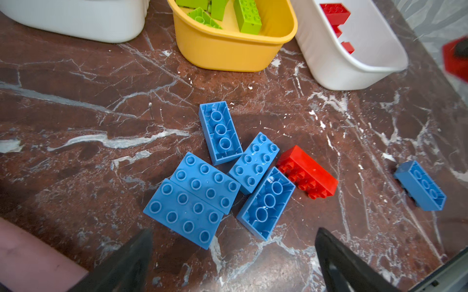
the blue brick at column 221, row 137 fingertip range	10.8 centimeters
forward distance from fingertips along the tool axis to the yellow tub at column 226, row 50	16.2 centimeters
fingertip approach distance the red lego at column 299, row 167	9.4 centimeters
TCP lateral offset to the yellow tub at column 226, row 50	left by 0.5 centimeters
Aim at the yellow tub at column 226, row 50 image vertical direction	up
